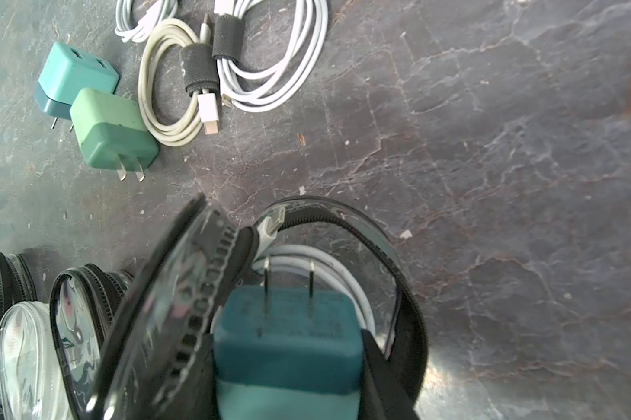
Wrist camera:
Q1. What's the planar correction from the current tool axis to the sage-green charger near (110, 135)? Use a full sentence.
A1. The end effector points straight at the sage-green charger near (110, 135) after shifting 10.5 cm left and 3.8 cm up.

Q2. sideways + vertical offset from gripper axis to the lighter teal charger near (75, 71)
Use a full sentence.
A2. The alignment correction needed for the lighter teal charger near (75, 71) in the gripper's frame is 14.6 cm left and 6.8 cm up.

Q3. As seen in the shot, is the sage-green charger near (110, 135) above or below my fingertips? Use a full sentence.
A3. The sage-green charger near (110, 135) appears above the fingertips in the shot.

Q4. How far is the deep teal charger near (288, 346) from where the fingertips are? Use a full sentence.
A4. Right now, the deep teal charger near (288, 346) is 2.3 cm from the gripper tips.

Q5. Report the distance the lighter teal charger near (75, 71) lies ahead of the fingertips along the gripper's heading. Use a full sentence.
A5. To be level with the lighter teal charger near (75, 71), the gripper must still advance 15.6 cm.

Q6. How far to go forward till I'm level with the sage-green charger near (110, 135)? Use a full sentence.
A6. The sage-green charger near (110, 135) lies ahead of the gripper tips, along the gripper axis, by 11.1 cm.

